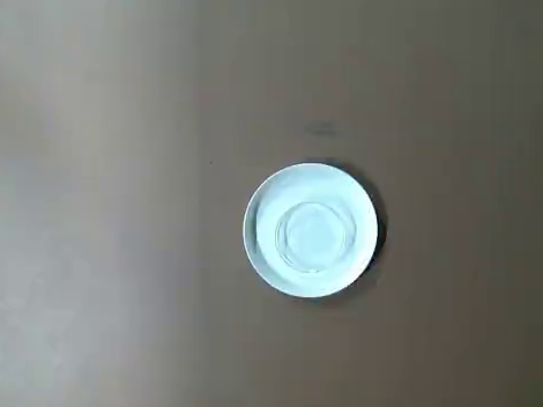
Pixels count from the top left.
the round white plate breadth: 185 millimetres
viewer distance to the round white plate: 631 millimetres
